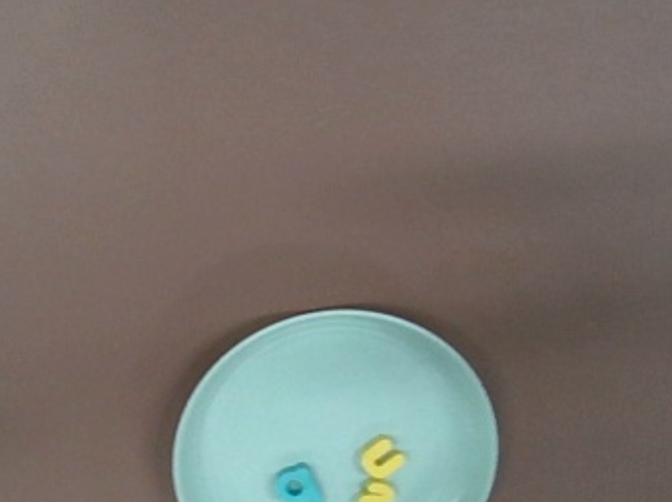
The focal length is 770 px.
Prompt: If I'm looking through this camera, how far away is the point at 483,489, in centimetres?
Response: About 47.5 cm.

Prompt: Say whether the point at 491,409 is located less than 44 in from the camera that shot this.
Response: Yep.

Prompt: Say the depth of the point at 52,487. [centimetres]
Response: About 46.3 cm.

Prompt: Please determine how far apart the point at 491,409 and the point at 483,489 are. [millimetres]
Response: About 56 mm.

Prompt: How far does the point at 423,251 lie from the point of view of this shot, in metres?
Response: About 0.463 m.

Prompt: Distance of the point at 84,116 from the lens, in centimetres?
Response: About 42.0 cm.

